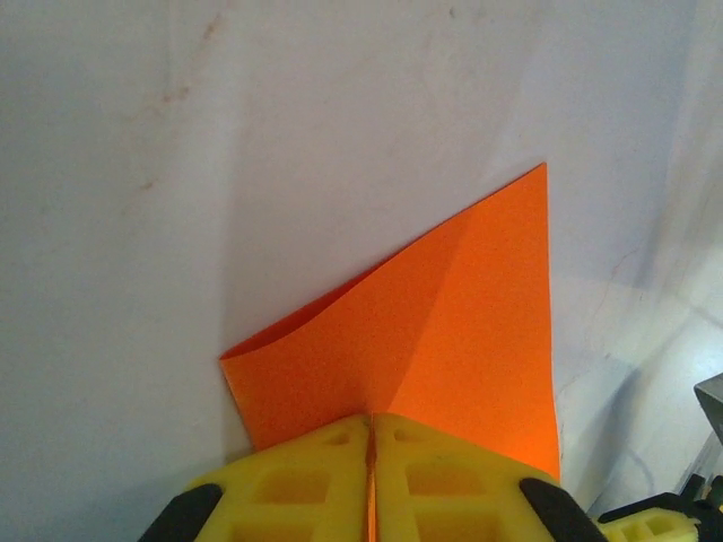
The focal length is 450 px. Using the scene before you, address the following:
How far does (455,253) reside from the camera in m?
0.102

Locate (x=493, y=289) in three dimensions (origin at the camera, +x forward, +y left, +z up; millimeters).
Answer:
(116, -34, -5)

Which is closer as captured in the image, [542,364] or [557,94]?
[557,94]

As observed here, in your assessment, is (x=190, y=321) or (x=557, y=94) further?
(x=557, y=94)

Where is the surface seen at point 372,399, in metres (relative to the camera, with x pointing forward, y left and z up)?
(0.094, -0.002, -0.027)

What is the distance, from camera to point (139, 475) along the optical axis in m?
0.065

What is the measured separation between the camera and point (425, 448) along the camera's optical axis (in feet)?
0.241

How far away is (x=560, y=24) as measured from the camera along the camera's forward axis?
110mm

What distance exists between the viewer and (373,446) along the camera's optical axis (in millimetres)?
78

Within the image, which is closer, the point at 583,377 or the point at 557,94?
the point at 557,94

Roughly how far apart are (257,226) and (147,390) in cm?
2.8

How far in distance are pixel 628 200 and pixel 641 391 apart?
0.127 meters

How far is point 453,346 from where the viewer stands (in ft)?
0.361

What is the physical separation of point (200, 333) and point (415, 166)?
0.051 meters

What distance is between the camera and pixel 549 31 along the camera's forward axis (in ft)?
0.354

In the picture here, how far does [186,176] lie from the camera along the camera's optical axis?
60mm

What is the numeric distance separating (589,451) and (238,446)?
18.5cm

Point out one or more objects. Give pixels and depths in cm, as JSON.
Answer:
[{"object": "paper", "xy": [463, 305], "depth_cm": 10.9}]
